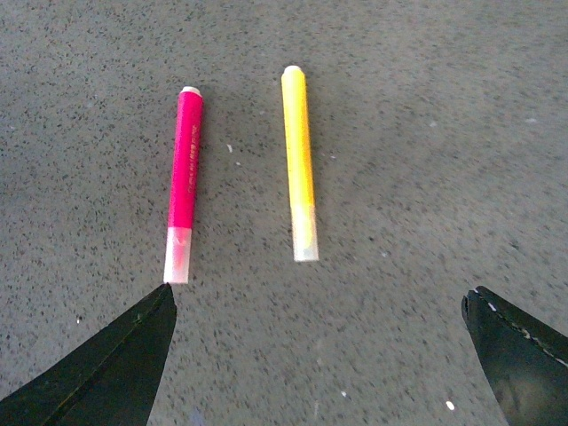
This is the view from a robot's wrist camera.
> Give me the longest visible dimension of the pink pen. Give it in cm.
roughly 13.0 cm
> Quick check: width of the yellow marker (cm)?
roughly 1.5 cm
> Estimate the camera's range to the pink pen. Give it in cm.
roughly 23.5 cm
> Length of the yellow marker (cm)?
roughly 12.9 cm
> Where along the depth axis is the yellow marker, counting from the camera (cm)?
roughly 22.1 cm
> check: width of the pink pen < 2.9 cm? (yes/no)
yes
